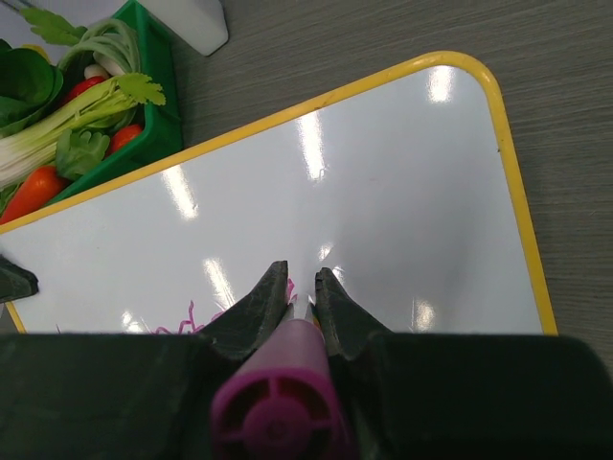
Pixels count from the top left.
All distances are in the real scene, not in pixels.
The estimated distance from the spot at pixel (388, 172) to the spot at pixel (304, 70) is 0.270 meters.
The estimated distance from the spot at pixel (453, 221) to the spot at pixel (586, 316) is 0.138 meters.
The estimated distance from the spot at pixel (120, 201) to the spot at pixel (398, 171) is 0.166 meters.
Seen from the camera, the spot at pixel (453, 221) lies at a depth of 0.172 meters.
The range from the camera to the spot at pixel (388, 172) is 0.176 meters.
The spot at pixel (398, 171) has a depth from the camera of 0.174 meters.
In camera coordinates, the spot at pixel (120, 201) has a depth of 0.228 meters.
